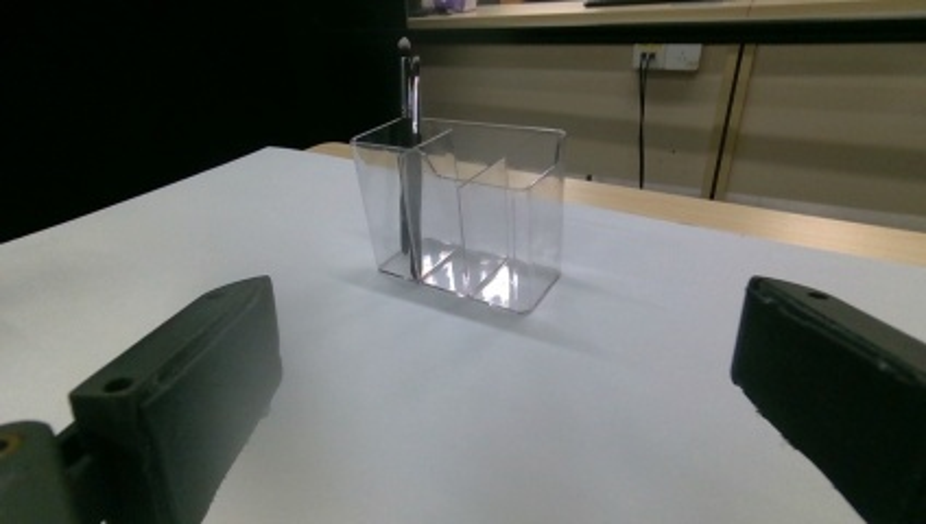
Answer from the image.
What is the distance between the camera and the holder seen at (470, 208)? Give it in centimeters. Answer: Approximately 27.6 cm.
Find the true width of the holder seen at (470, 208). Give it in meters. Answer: Approximately 0.133 m.
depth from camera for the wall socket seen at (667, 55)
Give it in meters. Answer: Approximately 1.276 m.
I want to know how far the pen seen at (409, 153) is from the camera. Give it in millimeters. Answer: Approximately 282 mm.
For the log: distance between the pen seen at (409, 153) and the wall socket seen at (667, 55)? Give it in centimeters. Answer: Approximately 125.4 cm.
